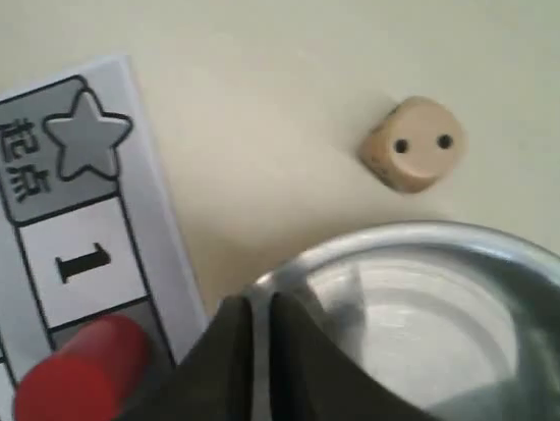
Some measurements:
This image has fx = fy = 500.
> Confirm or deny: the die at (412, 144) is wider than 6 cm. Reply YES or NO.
NO.
